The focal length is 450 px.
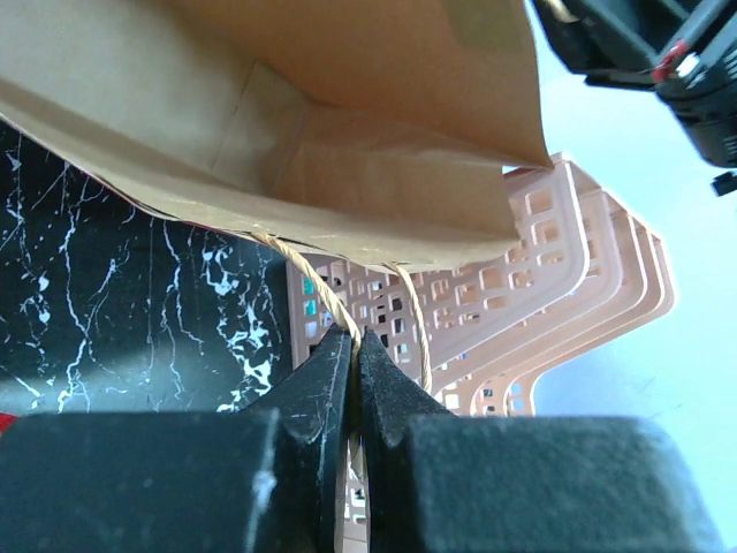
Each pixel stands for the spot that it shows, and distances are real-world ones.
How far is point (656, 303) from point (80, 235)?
19.85 inches

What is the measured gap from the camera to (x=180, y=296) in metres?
0.360

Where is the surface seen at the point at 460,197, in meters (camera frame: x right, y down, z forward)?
(0.062, -0.051, 0.279)

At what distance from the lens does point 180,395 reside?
34.3cm

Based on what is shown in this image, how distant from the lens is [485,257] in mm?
291

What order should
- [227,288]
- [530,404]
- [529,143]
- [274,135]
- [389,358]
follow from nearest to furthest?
[389,358], [529,143], [274,135], [227,288], [530,404]

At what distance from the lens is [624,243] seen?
0.389 m

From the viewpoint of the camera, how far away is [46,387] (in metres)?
0.282

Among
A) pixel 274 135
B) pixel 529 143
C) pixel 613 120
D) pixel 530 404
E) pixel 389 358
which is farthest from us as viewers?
pixel 613 120

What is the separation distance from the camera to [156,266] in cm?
35.1

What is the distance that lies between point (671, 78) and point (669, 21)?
0.084 ft

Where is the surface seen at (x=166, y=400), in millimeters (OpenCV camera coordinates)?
(-144, 90, 334)

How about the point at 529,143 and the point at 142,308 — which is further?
the point at 142,308

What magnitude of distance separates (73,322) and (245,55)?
0.681ft

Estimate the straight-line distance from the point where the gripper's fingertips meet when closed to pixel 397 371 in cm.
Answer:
4.9

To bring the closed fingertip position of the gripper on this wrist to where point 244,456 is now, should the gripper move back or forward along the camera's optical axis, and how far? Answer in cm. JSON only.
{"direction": "back", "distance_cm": 11.7}

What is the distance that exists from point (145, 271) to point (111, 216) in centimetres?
4.7

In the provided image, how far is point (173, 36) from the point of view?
0.243 m

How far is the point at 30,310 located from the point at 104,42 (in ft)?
0.568

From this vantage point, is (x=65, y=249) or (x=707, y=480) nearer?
(x=65, y=249)

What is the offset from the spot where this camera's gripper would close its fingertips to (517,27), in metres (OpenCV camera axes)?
(0.069, -0.127, 0.043)

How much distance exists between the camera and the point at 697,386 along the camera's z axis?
2.062 feet

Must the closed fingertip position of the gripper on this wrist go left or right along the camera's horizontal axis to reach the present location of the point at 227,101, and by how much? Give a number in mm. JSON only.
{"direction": "left", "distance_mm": 81}

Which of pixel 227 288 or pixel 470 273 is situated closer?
pixel 470 273

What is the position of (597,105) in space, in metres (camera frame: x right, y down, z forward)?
(0.405, -0.298, 0.764)

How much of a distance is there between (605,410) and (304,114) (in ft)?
2.151

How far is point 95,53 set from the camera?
0.218 meters
